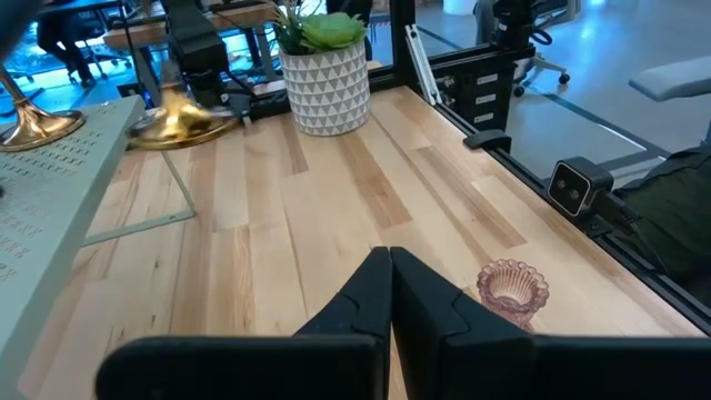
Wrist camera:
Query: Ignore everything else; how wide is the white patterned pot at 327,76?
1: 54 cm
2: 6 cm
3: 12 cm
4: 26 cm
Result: 3
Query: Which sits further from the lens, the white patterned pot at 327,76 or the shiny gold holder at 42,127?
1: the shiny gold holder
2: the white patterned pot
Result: 2
